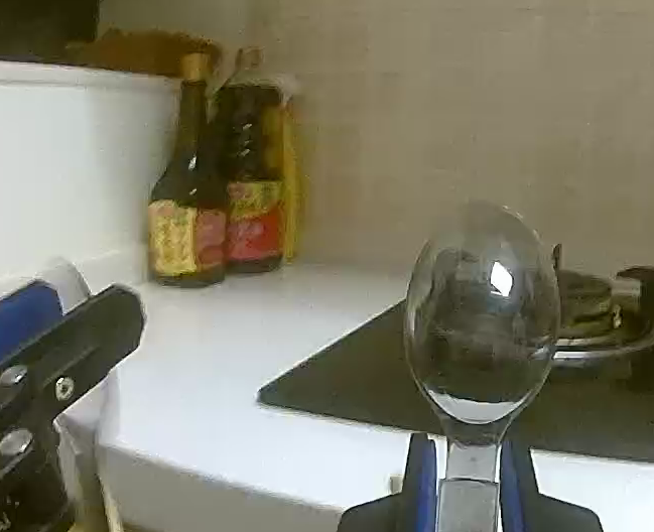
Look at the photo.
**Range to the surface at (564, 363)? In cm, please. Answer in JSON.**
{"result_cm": 42.2}

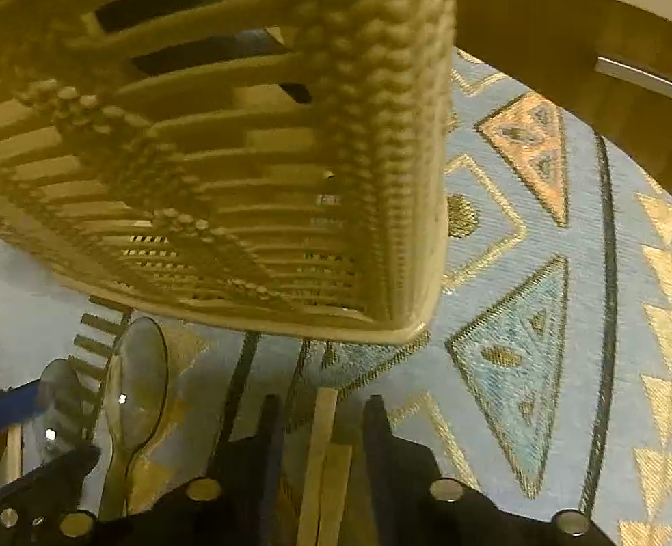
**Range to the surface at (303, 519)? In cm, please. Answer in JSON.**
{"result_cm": 12.3}

